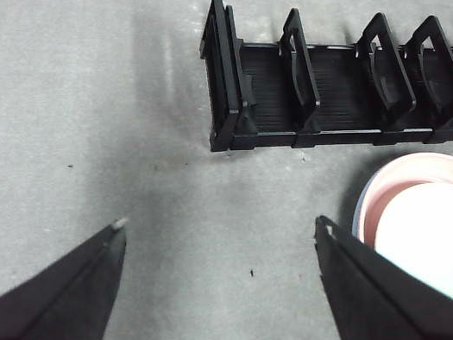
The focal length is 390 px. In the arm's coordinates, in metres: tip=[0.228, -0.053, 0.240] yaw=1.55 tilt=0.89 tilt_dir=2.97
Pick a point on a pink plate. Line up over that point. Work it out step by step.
Pink plate: at (405, 179)
Going straight down, the gripper lands at: (173, 309)
Offset right in the picture: about 0.222 m
Offset up in the picture: about 0.123 m
Picture right, in the arm's axes = (cos(yaw), sin(yaw)) = (cos(1.55), sin(1.55)) = (0.021, 1.000)
Picture up, in the arm's axes = (-sin(yaw), cos(yaw)) = (-1.000, 0.021)
Move = offset right * picture right + offset up * picture up = 0.222 * (0.021, 1.000) + 0.123 * (-1.000, 0.021) = (-0.118, 0.225) m
New position = tip + move = (0.228, -0.053) + (-0.118, 0.225) = (0.110, 0.172) m
Distance to move = sqrt((-0.118)^2 + 0.225^2) = 0.254 m
Lined up to begin with (within 0.02 m)? 0.254 >= 0.02, so no
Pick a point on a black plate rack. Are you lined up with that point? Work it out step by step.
Black plate rack: at (344, 101)
Going straight down, the gripper lands at: (173, 309)
Offset right in the picture: about 0.173 m
Offset up in the picture: about 0.210 m
Picture right, in the arm's axes = (cos(yaw), sin(yaw)) = (cos(1.55), sin(1.55)) = (0.021, 1.000)
Picture up, in the arm's axes = (-sin(yaw), cos(yaw)) = (-1.000, 0.021)
Move = offset right * picture right + offset up * picture up = 0.173 * (0.021, 1.000) + 0.210 * (-1.000, 0.021) = (-0.206, 0.177) m
New position = tip + move = (0.228, -0.053) + (-0.206, 0.177) = (0.022, 0.124) m
Distance to move = sqrt((-0.206)^2 + 0.177^2) = 0.272 m
Lined up (within 0.02 m)? 0.272 >= 0.02, so no
